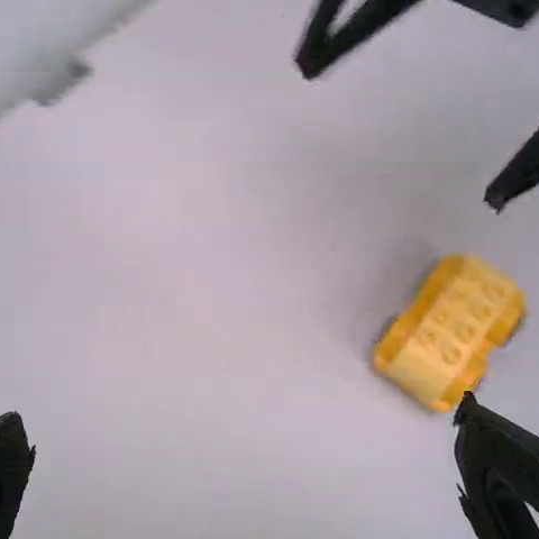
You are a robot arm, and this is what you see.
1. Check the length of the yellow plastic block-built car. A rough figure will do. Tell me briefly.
The actual length of the yellow plastic block-built car is close to 0.09 m.
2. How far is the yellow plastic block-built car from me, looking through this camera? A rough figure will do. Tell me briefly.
The estimated depth of the yellow plastic block-built car from the camera is 0.25 m.
